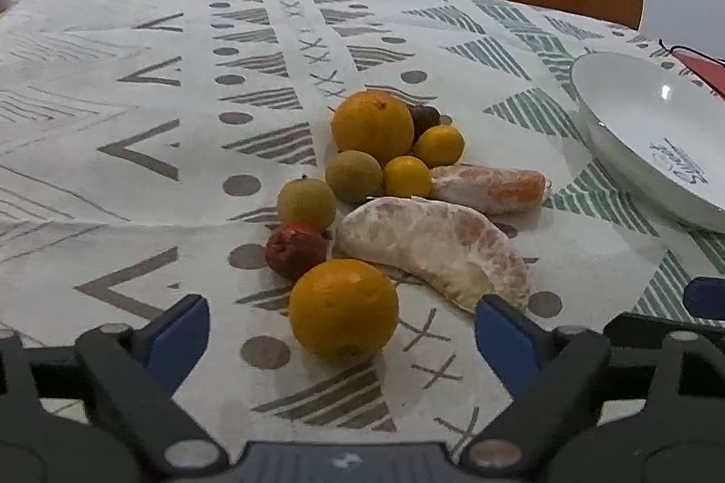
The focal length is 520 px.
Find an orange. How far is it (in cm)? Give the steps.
Pixel: (344, 304)
Opposite edges: (288, 309), (398, 309)
Size in pixels = 398 - 288 = 110 px
Physical size: about 3.9 cm
Distance = focal length * physical size / size in pixels = 520 * 3.9 / 110 = 18.4 cm
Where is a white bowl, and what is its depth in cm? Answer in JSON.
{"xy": [662, 134], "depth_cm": 36.2}
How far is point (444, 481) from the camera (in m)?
0.05
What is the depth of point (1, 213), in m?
0.21
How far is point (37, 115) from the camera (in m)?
0.27
